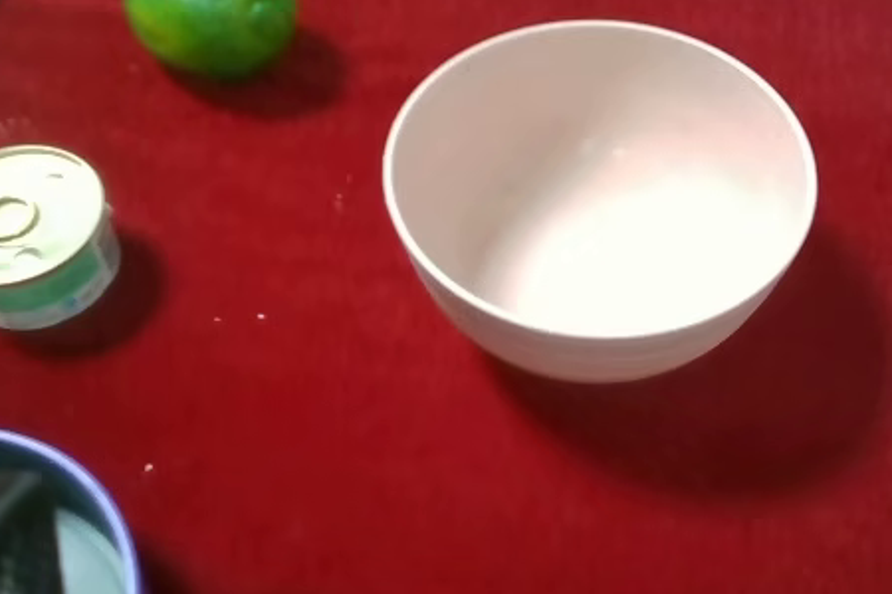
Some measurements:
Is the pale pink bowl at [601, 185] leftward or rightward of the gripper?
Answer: Right!
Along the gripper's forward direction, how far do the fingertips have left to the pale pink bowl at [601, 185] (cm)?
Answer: About 35.5 cm, forward only.
